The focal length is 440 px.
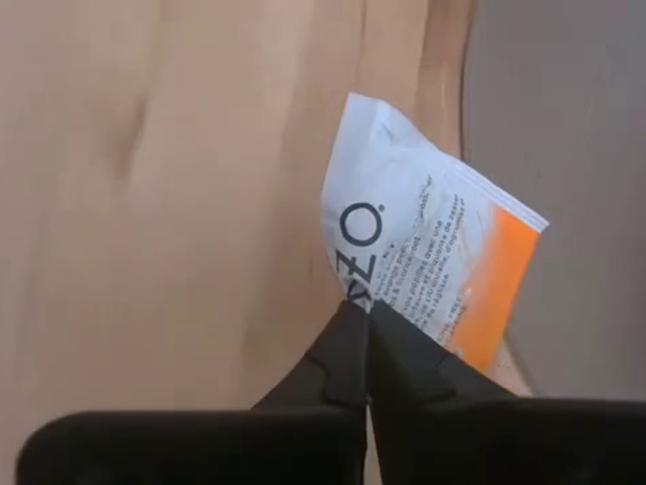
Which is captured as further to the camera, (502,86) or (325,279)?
(502,86)

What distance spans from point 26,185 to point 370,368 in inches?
4.71

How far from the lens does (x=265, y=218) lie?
5.97 inches

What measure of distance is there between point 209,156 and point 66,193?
0.150 feet

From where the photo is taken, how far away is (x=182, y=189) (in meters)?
0.146

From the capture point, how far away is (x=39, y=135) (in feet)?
0.448

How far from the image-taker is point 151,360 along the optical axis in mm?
137

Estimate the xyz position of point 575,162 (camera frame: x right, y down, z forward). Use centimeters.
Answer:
(11.0, -3.5, 18.9)

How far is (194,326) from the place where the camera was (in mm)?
141

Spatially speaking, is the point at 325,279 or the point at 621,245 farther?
the point at 621,245

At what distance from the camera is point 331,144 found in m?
0.161

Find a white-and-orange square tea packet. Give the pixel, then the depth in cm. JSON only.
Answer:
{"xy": [435, 263], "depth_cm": 11.7}

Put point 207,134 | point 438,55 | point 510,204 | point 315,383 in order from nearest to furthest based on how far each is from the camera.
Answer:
point 315,383
point 510,204
point 207,134
point 438,55

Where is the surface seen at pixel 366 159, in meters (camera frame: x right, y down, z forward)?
(0.011, -0.021, 0.113)

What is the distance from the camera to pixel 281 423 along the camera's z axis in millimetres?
35

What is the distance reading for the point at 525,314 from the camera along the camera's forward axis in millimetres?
173

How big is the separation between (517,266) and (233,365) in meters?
0.094

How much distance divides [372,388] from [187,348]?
0.075 metres
